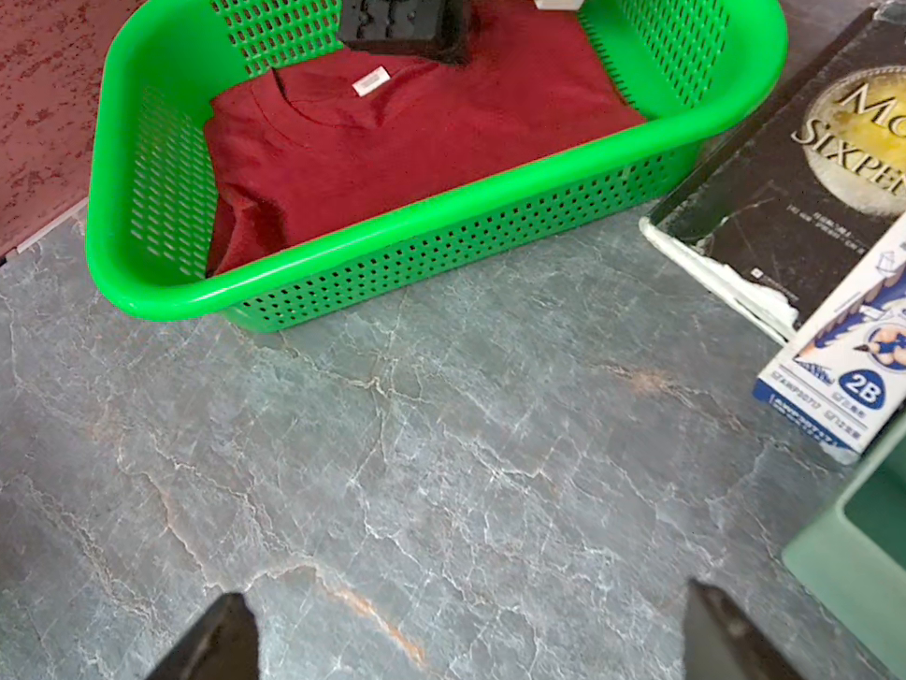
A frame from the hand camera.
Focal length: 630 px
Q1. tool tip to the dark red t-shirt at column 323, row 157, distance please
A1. 36.8 centimeters.

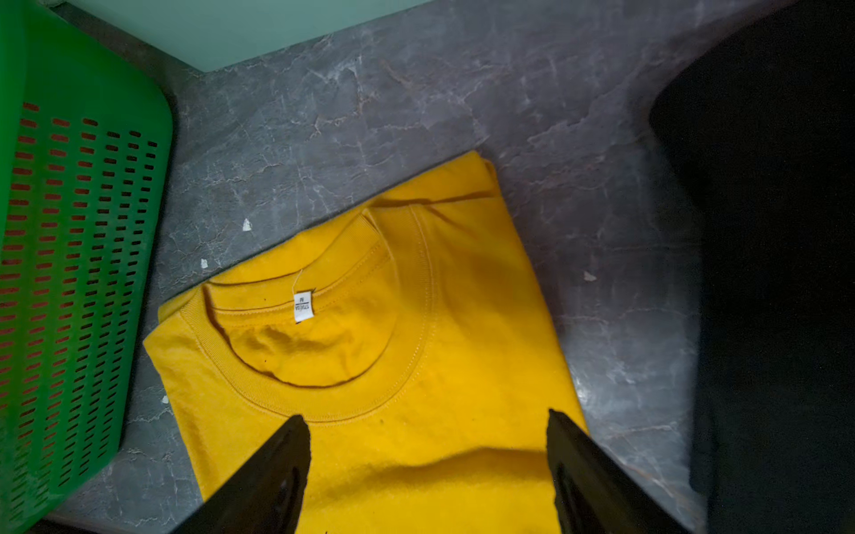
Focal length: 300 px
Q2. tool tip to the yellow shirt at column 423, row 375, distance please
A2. 7.9 centimeters.

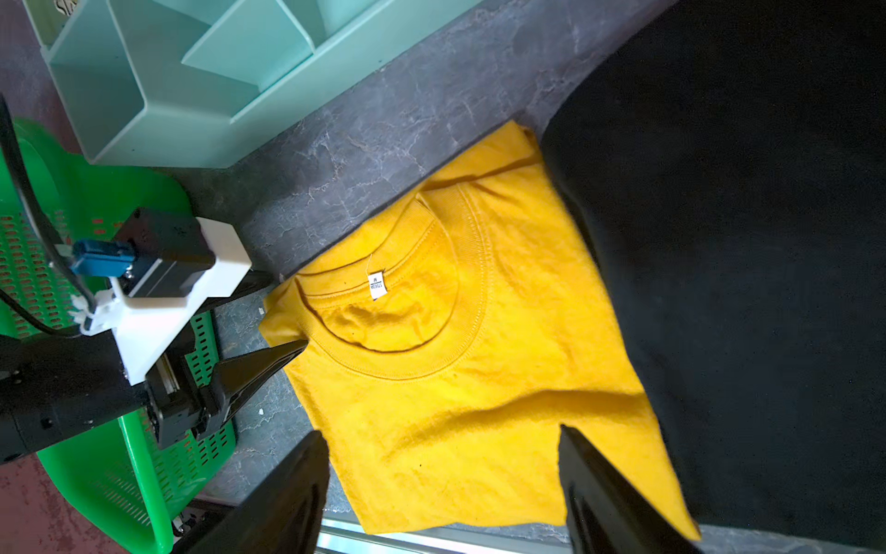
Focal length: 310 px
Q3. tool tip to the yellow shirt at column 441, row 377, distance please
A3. 13.0 centimeters.

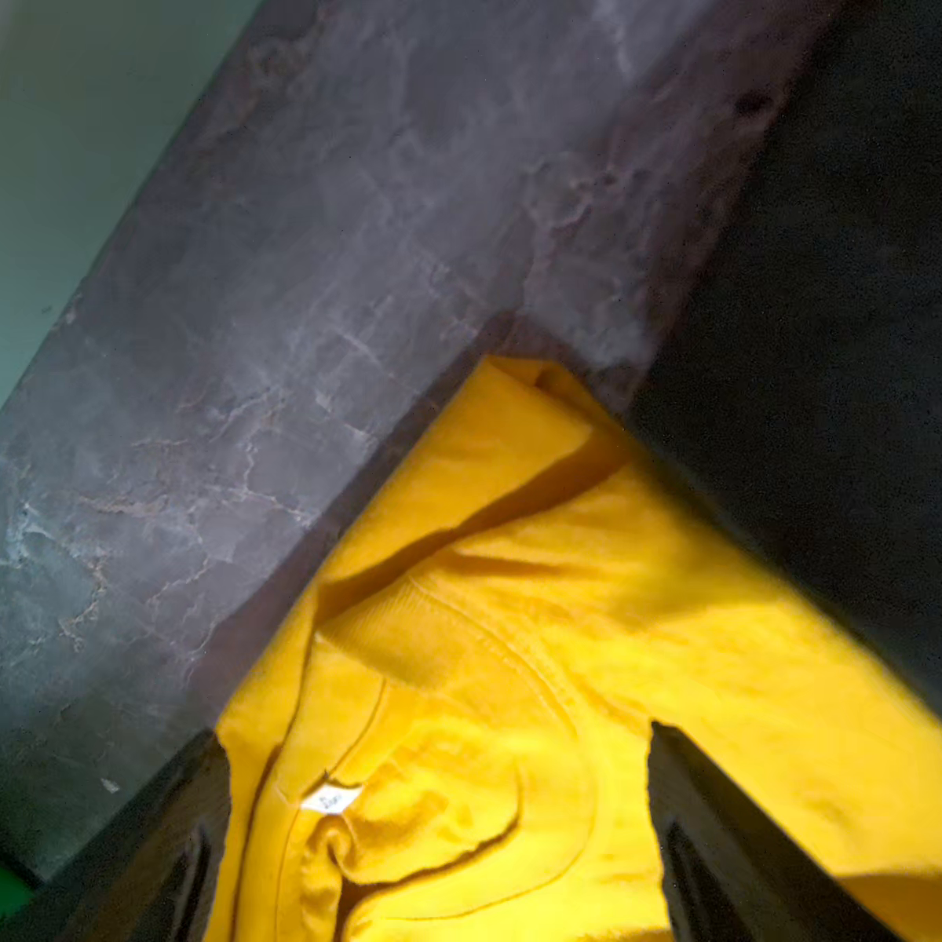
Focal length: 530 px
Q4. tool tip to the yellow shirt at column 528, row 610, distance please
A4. 3.2 centimeters.

